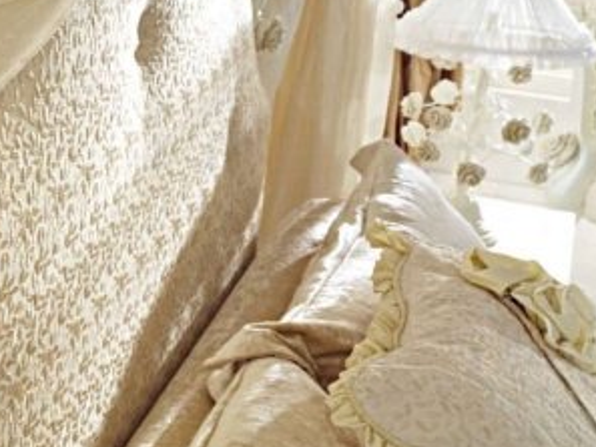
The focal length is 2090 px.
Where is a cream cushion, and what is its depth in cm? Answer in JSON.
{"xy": [356, 257], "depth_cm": 290.7}
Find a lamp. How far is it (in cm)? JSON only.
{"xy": [492, 45], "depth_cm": 405.1}
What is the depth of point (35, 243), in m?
2.211
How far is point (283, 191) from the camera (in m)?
3.912
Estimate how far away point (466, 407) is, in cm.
226.4
